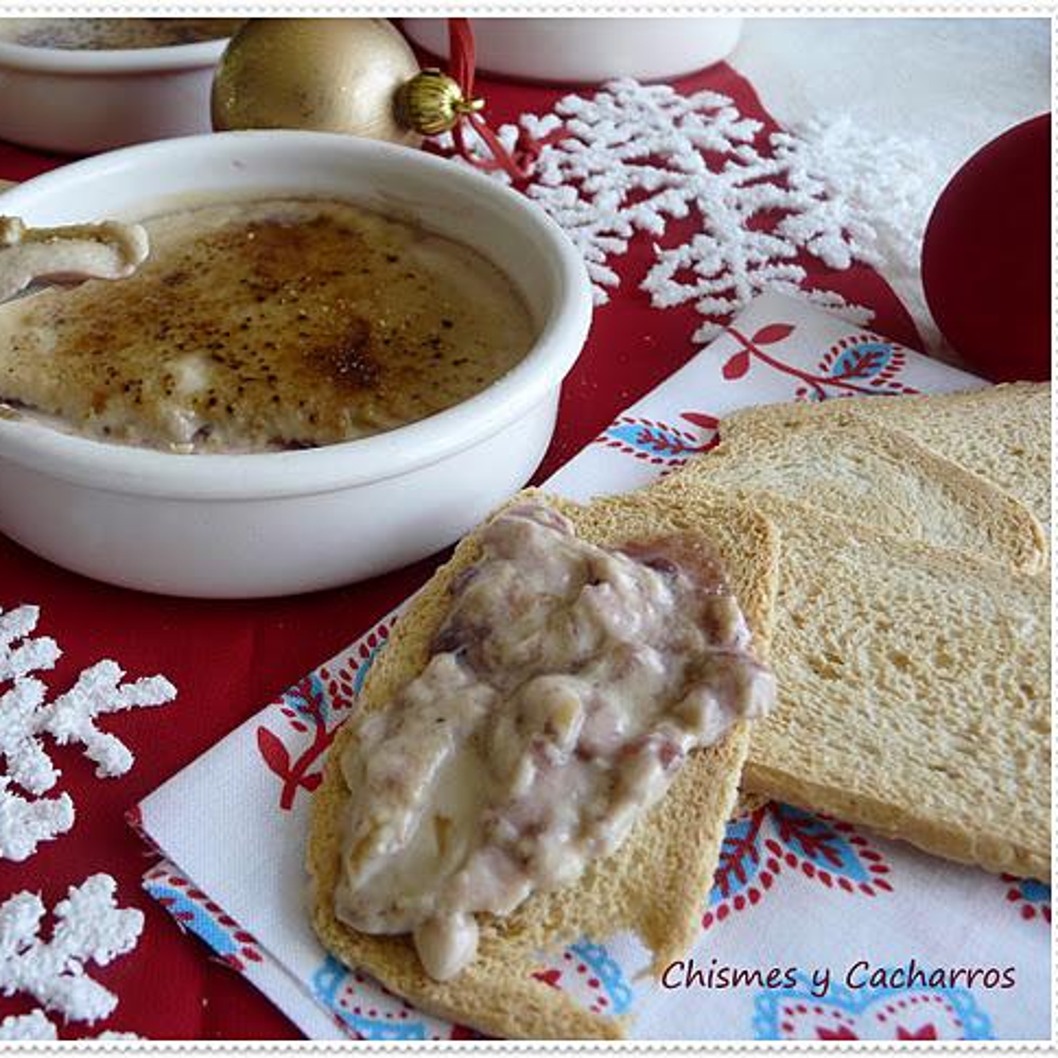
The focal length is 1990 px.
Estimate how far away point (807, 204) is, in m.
0.489
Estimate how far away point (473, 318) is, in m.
0.397
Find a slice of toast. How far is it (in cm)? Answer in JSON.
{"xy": [608, 886], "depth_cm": 30.4}
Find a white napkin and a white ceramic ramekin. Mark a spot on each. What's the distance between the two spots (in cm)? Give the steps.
White napkin: at (766, 866), depth ~ 31.5 cm
White ceramic ramekin: at (302, 486), depth ~ 34.2 cm
Offset across the image ~ 9.6 cm
Depth offset = 34.2 - 31.5 = 2.7 cm
Distance = sqrt(offset across the image**2 + depth offset**2) = sqrt(9.6**2 + 2.7**2) = 10.0 cm
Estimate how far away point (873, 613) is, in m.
0.346
